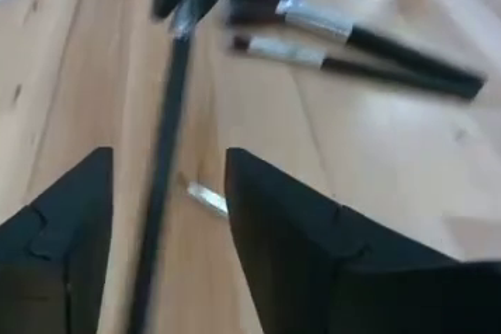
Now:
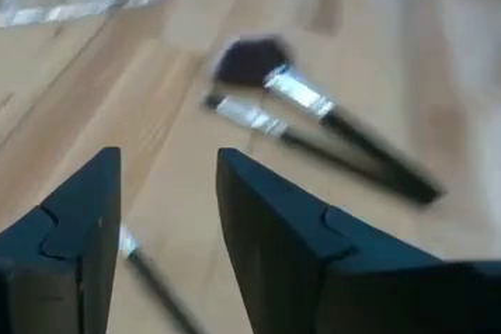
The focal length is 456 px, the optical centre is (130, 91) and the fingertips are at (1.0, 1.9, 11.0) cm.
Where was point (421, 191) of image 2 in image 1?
[468, 87]
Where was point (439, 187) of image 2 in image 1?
[479, 81]
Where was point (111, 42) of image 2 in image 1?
[102, 5]
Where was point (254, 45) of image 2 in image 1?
out of view
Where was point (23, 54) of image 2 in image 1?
[6, 36]
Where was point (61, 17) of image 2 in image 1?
out of view
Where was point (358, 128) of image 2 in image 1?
[388, 41]
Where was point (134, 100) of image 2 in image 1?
[160, 58]
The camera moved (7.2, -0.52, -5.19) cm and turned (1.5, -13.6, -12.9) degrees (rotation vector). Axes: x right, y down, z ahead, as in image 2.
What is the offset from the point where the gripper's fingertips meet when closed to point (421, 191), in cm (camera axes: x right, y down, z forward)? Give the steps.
Same point in image 1: (468, 87)
Lens distortion: small
With the camera's turn undone = (468, 87) rotated by (-1.5, 13.6, 12.9) degrees = (665, 208)
Disparity in x = 665 - 421 = 244 px
Pixels from centre = 665 - 130 = 535 px
Depth = (focal length · move right - pixels from centre · move ahead) / disparity = (456 · 7.2 - 535 · (-5.19)) / 244 = (3283.2 - (-2776.65)) / 244 = 6059.85 / 244 = 24.8 cm
Right of the camera ≈ 16.0 cm
Down from the camera ≈ 5.5 cm
From the fingertips = (right, down, depth) - fingertips = (16.0, 5.5, 24.8) - (1.0, 1.9, 11.0) = (15.0, 3.6, 13.8) cm
If I closed now, would that point be between the fingertips? no
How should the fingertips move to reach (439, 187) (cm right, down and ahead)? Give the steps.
Same point in image 1: (479, 81)
Lens distortion: small
With the camera's turn undone = (479, 81) rotated by (-1.5, 13.6, 12.9) degrees = (683, 205)
Disparity in x = 683 - 439 = 244 px
Pixels from centre = 683 - 130 = 553 px
Depth = (focal length · move right - pixels from centre · move ahead) / disparity = (456 · 7.2 - 553 · (-5.19)) / 244 = (3283.2 - (-2870.07)) / 244 = 6153.27 / 244 = 25.2 cm
Right of the camera ≈ 17.3 cm
Down from the camera ≈ 5.4 cm
From the fingertips = (right, down, depth) - fingertips = (17.3, 5.4, 25.2) - (1.0, 1.9, 11.0) = (16.3, 3.5, 14.2) cm
If I closed now, would that point be between the fingertips? no
